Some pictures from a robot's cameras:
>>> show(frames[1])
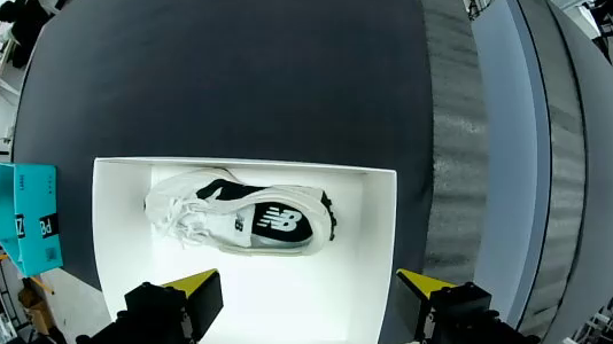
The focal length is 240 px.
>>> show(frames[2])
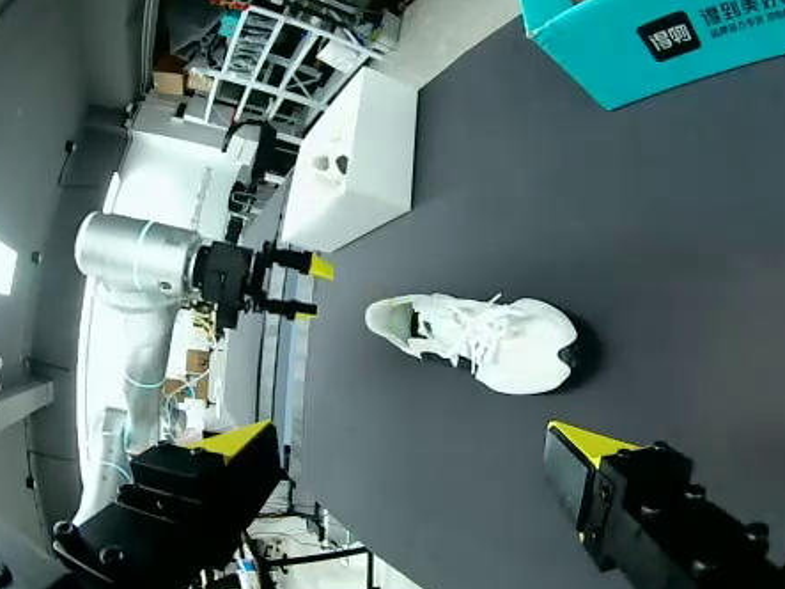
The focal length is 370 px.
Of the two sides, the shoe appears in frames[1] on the left.
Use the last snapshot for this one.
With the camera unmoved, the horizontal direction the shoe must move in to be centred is left.
